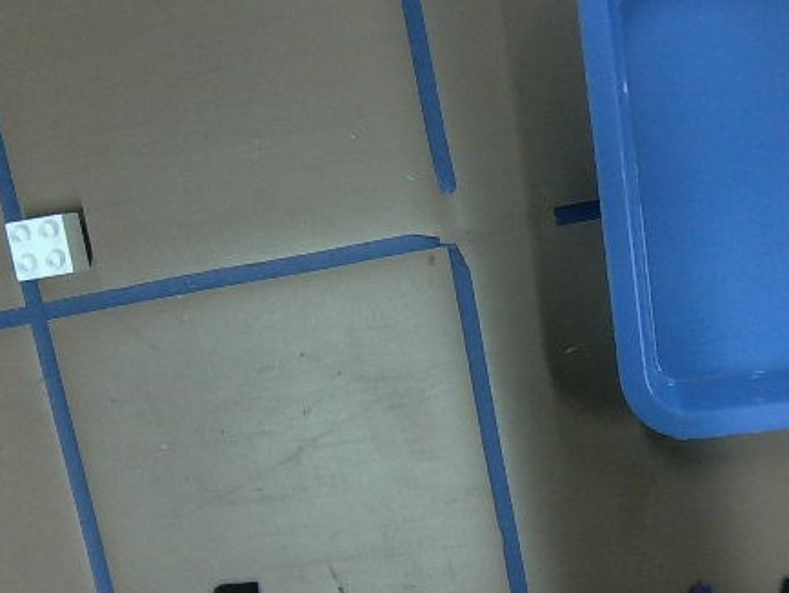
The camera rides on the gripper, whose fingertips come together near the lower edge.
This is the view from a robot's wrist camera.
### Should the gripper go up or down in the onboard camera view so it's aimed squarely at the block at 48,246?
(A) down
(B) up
B

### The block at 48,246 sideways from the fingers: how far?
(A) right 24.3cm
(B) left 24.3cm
B

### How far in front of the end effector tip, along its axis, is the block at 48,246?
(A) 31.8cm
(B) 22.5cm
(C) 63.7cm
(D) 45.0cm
A

